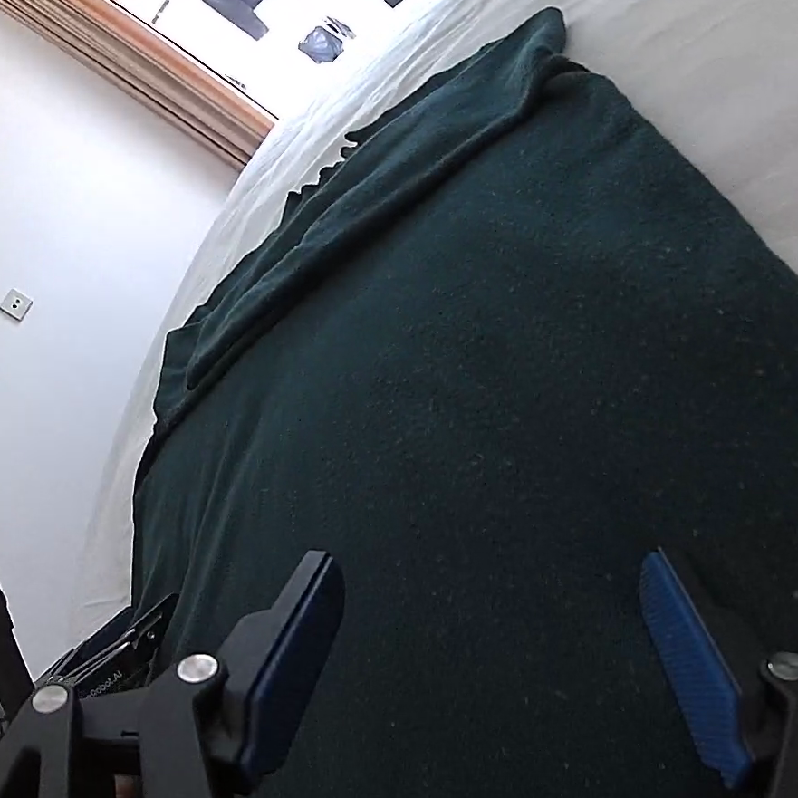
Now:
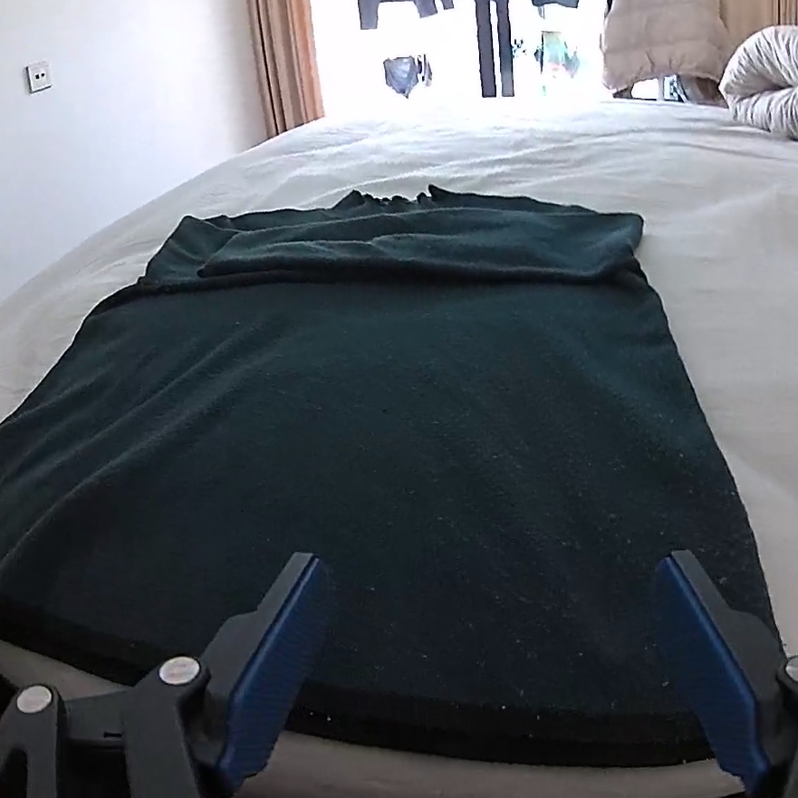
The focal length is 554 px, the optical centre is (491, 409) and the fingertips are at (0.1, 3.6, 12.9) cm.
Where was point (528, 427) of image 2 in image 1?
[503, 383]
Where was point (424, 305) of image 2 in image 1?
[365, 279]
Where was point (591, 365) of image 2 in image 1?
[555, 228]
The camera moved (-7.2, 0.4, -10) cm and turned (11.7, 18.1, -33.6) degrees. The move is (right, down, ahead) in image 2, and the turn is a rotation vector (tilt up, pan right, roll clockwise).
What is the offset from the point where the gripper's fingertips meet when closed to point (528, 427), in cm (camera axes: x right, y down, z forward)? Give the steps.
Same point in image 1: (503, 383)
Lens distortion: small
With the camera's turn undone = (503, 383) rotated by (-11.7, -18.1, 33.6) degrees = (312, 452)
Parallax in x = 312 - 528 = -216 px
Pixels from centre = 312 - 491 = -179 px
Depth = (focal length * move right - pixels from centre * move ahead) / parallax = (554 * (-7.2) - (-179) * (-10)) / (-216) = (-3988.8 - 1790) / (-216) = -5778.8 / (-216) = 26.8 cm
Right of the camera = (x - centre x) * depth / focal length = (528 - 491) * 26.8 / 554 = 1.8 cm
Down from the camera = (y - centre y) * depth / focal length = (427 - 409) * 26.8 / 554 = 0.9 cm
From the fingertips = (right, down, depth) - fingertips = (1.8, 0.9, 26.8) - (0.1, 3.6, 12.9) = (1.7, -2.7, 13.9) cm
Between the fingers? no
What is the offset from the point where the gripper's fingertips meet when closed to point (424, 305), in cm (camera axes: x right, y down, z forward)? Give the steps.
Same point in image 1: (365, 279)
Lens distortion: small
With the camera's turn undone = (365, 279) rotated by (-11.7, -18.1, 33.6) degrees = (252, 279)
Parallax in x = 252 - 424 = -172 px
Pixels from centre = 252 - 491 = -239 px
Depth = (focal length * move right - pixels from centre * move ahead) / parallax = (554 * (-7.2) - (-239) * (-10)) / (-172) = (-3988.8 - 2390) / (-172) = -6378.8 / (-172) = 37.1 cm
Right of the camera ≈ -4.6 cm
Down from the camera ≈ -7.1 cm
From the fingertips = (right, down, depth) - fingertips = (-4.6, -7.1, 37.1) - (0.1, 3.6, 12.9) = (-4.7, -10.7, 24.2) cm
Between the fingers? no
